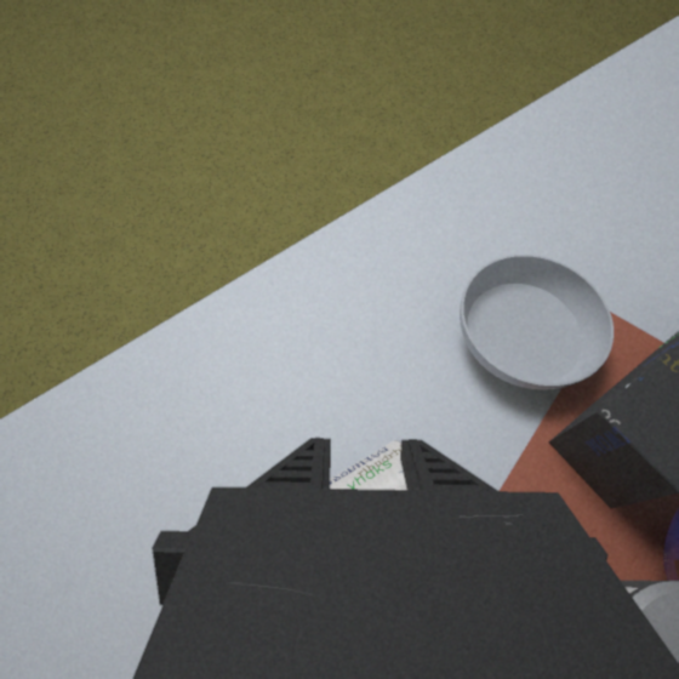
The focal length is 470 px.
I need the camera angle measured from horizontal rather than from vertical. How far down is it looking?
Around 64 deg.
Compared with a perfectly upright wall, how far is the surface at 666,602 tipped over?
Around 89 deg.
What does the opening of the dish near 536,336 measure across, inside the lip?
Around 11.1 centimeters.
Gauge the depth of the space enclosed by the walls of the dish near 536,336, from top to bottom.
Around 2.6 centimeters.
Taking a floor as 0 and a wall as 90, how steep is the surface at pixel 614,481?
Around 90 deg.
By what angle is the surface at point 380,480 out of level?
Around 23 deg.
